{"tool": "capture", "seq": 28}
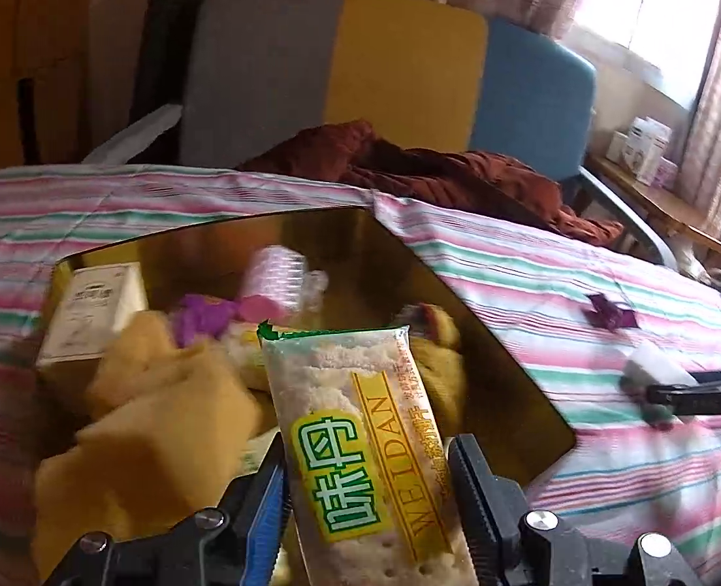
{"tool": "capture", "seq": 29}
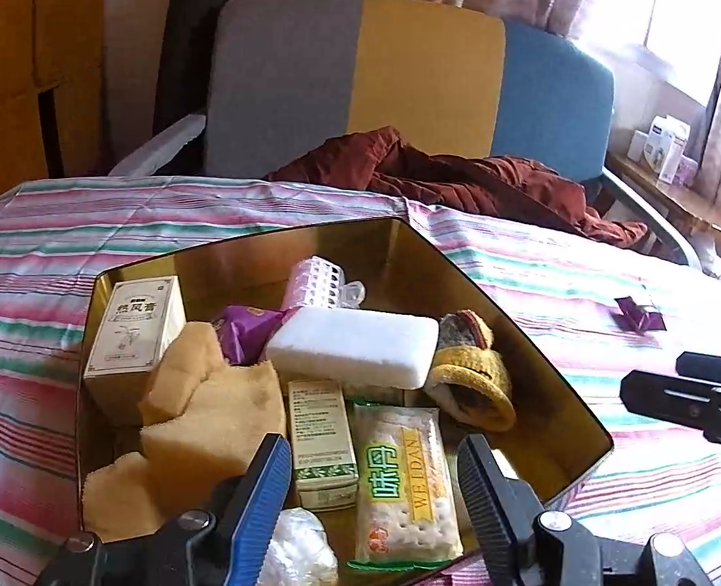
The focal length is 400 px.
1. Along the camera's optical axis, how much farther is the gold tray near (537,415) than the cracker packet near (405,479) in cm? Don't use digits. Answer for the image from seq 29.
six centimetres
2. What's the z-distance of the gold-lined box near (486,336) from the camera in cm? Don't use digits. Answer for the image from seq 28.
twenty-five centimetres
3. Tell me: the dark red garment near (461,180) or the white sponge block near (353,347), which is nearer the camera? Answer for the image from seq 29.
the white sponge block
